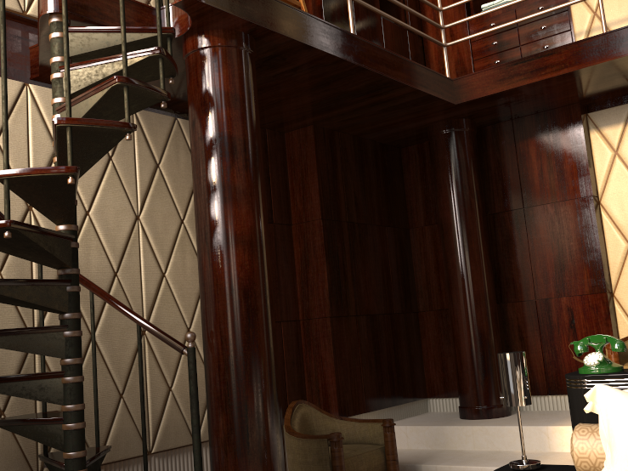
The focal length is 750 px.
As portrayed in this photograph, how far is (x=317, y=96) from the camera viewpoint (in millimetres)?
4225

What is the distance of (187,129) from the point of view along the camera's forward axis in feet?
13.9

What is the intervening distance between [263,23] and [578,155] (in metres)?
2.48

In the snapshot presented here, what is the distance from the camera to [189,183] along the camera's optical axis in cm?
419

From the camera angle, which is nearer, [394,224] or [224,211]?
[224,211]

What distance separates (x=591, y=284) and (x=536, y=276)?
359 millimetres

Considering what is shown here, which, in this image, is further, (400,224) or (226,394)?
(400,224)

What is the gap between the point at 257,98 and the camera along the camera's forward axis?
3309 millimetres

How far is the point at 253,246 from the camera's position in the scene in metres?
3.13

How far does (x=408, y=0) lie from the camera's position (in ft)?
18.3

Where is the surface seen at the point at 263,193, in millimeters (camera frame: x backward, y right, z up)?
(-3244, -216, 182)

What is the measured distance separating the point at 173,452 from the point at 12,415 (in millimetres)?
926

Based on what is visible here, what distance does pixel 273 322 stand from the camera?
316 cm

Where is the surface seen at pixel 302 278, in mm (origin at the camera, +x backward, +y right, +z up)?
(-4762, -69, -270)

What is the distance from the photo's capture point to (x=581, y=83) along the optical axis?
4.40 m

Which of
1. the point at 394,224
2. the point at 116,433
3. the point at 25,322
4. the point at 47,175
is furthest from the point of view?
the point at 394,224

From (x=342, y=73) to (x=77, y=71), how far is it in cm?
145

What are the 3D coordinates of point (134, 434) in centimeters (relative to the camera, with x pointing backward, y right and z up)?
(-366, -86, -95)

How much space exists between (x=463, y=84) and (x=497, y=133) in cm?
68

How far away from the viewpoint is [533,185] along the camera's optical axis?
495 centimetres

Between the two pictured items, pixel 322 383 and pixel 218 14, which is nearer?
pixel 218 14

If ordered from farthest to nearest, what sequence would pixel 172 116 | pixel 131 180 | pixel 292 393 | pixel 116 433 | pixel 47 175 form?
pixel 292 393, pixel 172 116, pixel 131 180, pixel 116 433, pixel 47 175

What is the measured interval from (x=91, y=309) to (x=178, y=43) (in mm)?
1221
